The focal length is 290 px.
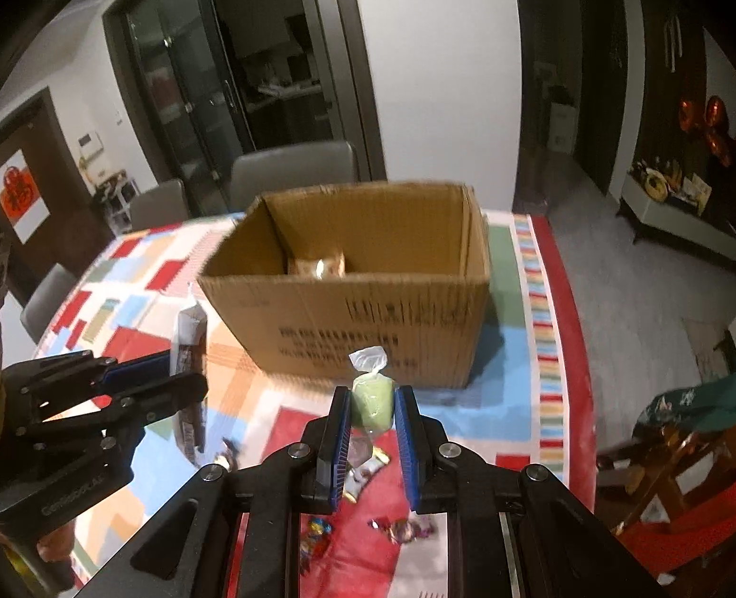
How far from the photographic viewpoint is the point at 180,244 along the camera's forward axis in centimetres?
61.8

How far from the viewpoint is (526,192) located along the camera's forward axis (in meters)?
1.43

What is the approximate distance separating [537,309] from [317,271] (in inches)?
11.16

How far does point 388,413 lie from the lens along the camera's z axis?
115mm

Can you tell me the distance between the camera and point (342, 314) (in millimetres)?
213

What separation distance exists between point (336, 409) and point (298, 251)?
11.65 inches

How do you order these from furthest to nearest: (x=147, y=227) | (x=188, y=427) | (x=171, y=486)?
(x=147, y=227), (x=171, y=486), (x=188, y=427)

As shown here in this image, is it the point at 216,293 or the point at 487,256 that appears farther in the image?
the point at 216,293

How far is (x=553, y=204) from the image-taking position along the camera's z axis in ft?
5.77

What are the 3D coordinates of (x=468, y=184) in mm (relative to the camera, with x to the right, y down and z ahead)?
(454, -530, 1212)

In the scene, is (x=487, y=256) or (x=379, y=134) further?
(x=379, y=134)

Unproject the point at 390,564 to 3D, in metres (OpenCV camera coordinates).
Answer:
(0.018, 0.228, 0.173)

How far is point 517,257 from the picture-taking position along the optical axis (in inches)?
15.66

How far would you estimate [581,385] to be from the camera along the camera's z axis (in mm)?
245

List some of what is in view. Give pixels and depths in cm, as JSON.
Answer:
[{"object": "pale green wrapped sweet", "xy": [371, 400], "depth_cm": 11.5}, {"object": "shiny orange packet", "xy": [321, 267], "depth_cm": 35.6}, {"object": "open cardboard box", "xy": [369, 321], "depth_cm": 21.3}]

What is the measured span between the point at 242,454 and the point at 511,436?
281mm

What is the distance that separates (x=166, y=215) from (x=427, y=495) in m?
1.01

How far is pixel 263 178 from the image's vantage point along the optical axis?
0.65 metres
